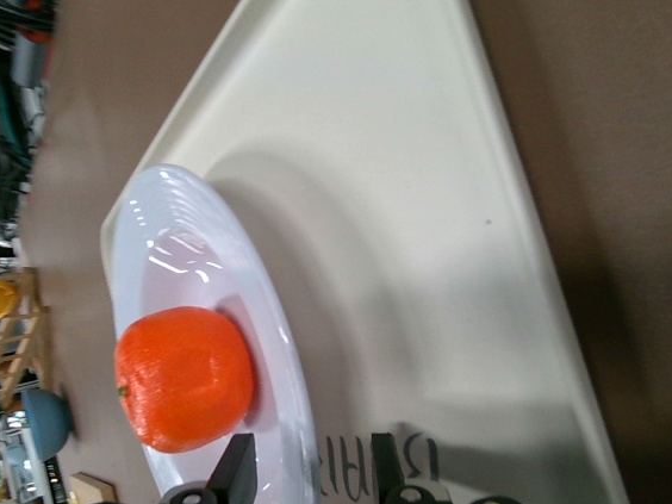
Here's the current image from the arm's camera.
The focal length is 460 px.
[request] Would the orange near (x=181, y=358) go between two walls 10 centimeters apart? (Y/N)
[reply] Y.
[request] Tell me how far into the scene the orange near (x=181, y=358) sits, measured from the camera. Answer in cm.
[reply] Measured from the camera, the orange near (x=181, y=358) is 21.4 centimeters away.
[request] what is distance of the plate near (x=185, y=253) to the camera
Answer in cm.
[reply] The camera sees the plate near (x=185, y=253) at a depth of 24.9 centimeters.
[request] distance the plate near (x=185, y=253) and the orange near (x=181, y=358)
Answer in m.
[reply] Going straight from the plate near (x=185, y=253) to the orange near (x=181, y=358) covers 0.063 meters.
